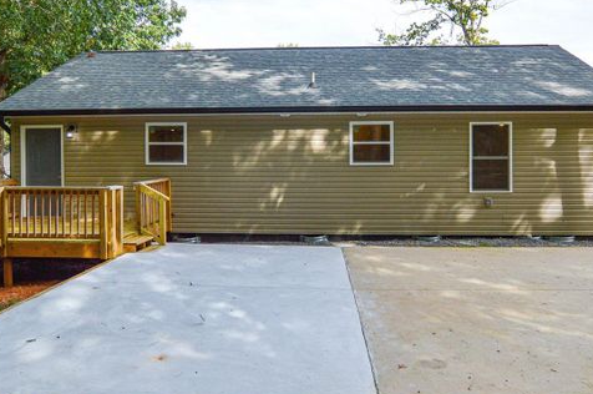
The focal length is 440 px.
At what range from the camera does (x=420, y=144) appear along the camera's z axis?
8804 mm

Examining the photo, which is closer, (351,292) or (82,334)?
(82,334)

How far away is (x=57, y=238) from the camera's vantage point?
6.29 meters

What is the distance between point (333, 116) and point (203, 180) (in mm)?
2936

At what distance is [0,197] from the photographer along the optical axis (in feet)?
20.4

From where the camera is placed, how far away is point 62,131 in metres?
9.17

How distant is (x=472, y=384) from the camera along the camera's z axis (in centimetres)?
290

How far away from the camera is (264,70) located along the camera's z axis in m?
10.3

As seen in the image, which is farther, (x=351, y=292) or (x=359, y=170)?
(x=359, y=170)

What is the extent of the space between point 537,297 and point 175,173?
6865 millimetres

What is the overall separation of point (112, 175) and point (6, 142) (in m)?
15.7

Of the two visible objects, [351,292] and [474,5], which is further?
[474,5]

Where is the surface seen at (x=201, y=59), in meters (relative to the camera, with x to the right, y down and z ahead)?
(-2.37, -3.49, 10.95)

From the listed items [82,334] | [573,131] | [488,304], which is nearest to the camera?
[82,334]

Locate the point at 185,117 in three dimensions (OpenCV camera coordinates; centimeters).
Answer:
(-222, -162, 884)

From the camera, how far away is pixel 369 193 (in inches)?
353

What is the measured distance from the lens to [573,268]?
241 inches

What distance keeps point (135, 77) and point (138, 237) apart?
4.47 meters

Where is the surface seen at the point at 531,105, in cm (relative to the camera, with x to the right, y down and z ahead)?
(442, -176, 818)

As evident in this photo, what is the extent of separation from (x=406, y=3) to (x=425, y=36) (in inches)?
78.3

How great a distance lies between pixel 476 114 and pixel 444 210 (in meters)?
1.99

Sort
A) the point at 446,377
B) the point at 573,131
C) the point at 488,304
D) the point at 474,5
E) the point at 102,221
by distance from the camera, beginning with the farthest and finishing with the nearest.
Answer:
the point at 474,5 > the point at 573,131 > the point at 102,221 > the point at 488,304 > the point at 446,377

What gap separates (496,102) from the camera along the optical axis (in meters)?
8.25
